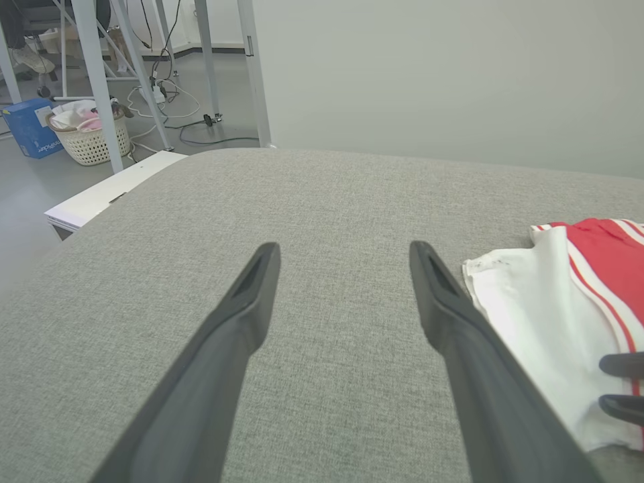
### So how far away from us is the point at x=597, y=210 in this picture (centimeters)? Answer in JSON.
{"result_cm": 29}

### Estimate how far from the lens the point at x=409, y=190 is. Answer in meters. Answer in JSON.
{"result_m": 0.32}

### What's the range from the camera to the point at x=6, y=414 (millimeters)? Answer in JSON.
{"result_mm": 181}

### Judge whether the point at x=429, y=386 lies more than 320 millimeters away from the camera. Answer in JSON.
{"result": false}

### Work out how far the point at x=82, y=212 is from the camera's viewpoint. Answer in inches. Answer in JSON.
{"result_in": 27}

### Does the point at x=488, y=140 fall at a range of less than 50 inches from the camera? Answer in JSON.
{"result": true}

